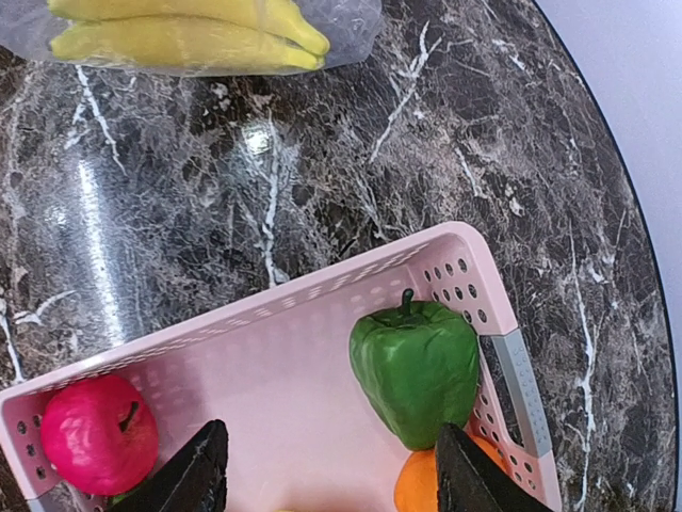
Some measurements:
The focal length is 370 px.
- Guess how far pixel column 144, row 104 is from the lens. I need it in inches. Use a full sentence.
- In camera coordinates, pixel column 144, row 104 has a depth of 10.0 inches.
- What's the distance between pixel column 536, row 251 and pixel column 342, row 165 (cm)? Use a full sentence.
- The vector from pixel column 536, row 251 to pixel column 342, row 165 has a length of 17.2 centimetres.
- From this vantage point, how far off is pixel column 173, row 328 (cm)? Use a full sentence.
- Pixel column 173, row 328 sits 15.3 centimetres from the camera.
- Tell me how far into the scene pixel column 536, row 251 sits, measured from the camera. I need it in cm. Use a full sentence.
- Relative to the camera, pixel column 536, row 251 sits at a depth of 26.8 centimetres.
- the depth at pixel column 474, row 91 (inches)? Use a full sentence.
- The distance from the camera to pixel column 474, row 91 is 11.2 inches.
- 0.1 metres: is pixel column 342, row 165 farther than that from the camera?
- yes
